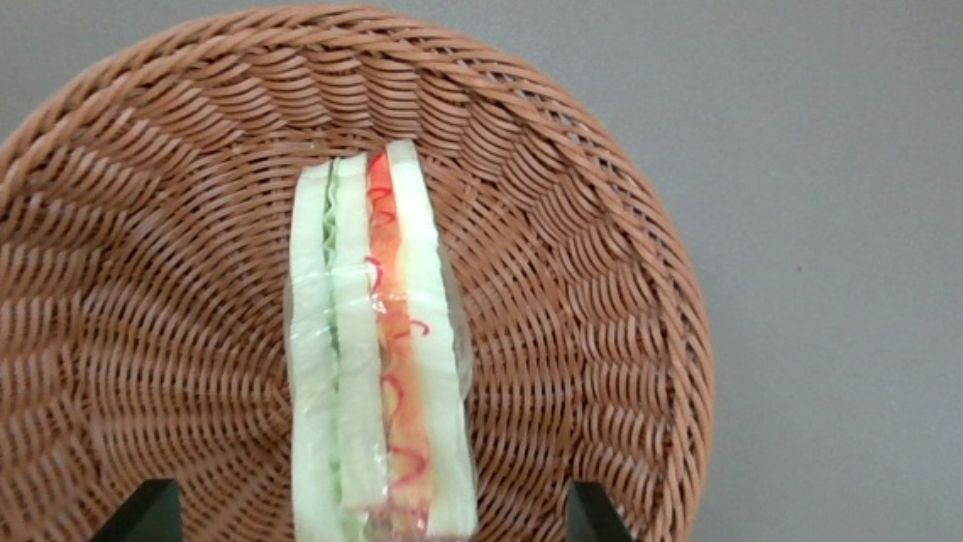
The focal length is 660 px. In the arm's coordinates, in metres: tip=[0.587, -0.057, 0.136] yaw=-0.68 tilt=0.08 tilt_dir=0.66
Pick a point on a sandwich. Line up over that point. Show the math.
Sandwich: at (376, 375)
Where the gripper would land: (380, 482)
Error right in the image ≈ -0.002 m
Error up in the image ≈ 0.024 m
Image right, in the arm's axes = (cos(yaw), sin(yaw)) = (cos(-0.68), sin(-0.68)) = (0.778, -0.629)
Image up, in the arm's axes = (-sin(yaw), cos(yaw)) = (0.629, 0.778)
Move = error right · image right + error up · image up = -0.002 · (0.778, -0.629) + 0.024 · (0.629, 0.778) = (0.014, 0.020) m
New position = tip + move = (0.587, -0.057) + (0.014, 0.020) = (0.601, -0.037) m
Distance to move = √(0.014² + 0.020²) = 0.024 m
Lined up before the move (within 0.02 m)? 0.024 ≥ 0.02, so no
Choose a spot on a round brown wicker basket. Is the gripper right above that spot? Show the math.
Round brown wicker basket: at (104, 290)
Where the gripper would land: (380, 482)
Error right in the image ≈ -0.122 m
Error up in the image ≈ 0.041 m
Image right, in the arm's axes = (cos(yaw), sin(yaw)) = (cos(-0.68), sin(-0.68)) = (0.778, -0.629)
Image up, in the arm's axes = (-sin(yaw), cos(yaw)) = (0.629, 0.778)
Move = error right · image right + error up · image up = -0.122 · (0.778, -0.629) + 0.041 · (0.629, 0.778) = (-0.069, 0.109) m
New position = tip + move = (0.587, -0.057) + (-0.069, 0.109) = (0.518, 0.052) m
Distance to move = √((-0.069)² + 0.109²) = 0.129 m
Lined up (within 0.02 m)? 0.129 ≥ 0.02, so no
